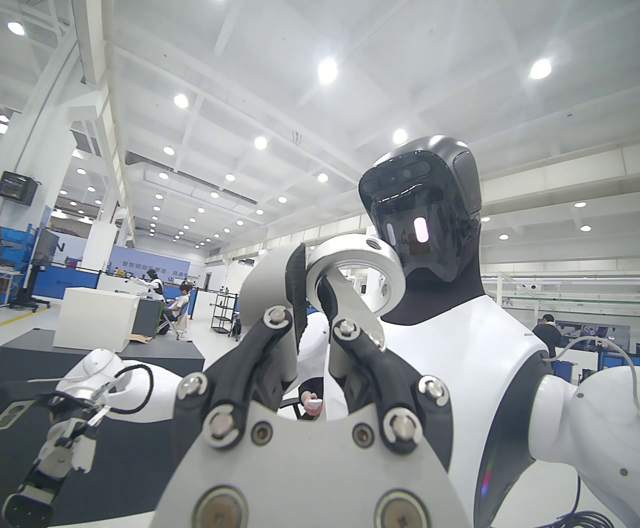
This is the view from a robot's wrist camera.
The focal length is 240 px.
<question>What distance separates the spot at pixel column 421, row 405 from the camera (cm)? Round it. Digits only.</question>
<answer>7</answer>
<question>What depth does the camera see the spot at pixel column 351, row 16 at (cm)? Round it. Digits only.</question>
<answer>255</answer>
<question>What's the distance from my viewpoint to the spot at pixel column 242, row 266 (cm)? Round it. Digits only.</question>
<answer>706</answer>
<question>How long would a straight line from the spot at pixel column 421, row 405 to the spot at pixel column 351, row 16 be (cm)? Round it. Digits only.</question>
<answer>386</answer>
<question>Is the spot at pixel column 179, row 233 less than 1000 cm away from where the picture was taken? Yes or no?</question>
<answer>yes</answer>
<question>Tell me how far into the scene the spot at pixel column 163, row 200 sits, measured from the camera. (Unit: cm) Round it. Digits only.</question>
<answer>684</answer>
